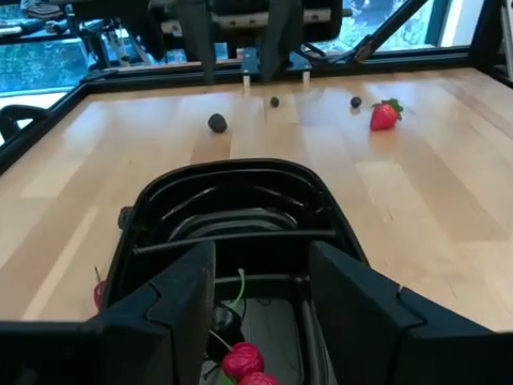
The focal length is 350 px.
Estimate the camera's range to the strawberry at (387, 110). Use centimetres. A rough figure will do.
43
the strawberry at (387, 110), width
Use centimetres. A rough figure will do.
3
